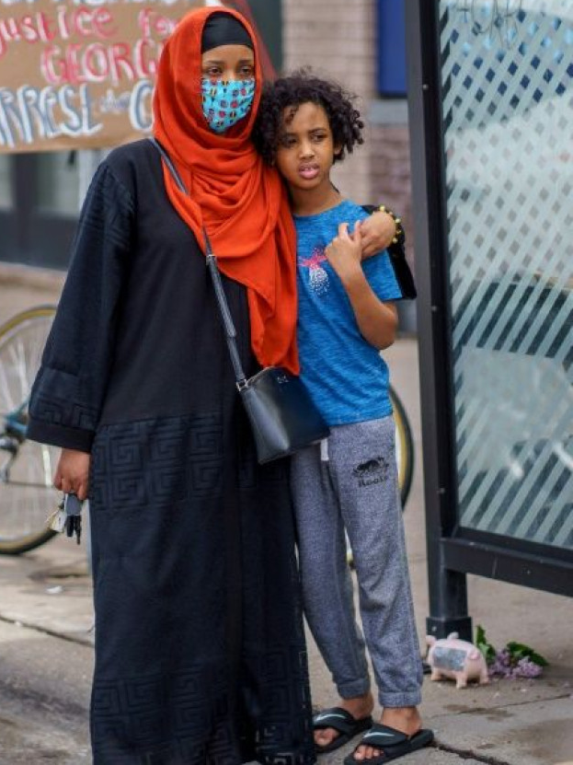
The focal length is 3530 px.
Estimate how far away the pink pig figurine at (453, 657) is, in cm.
889.9
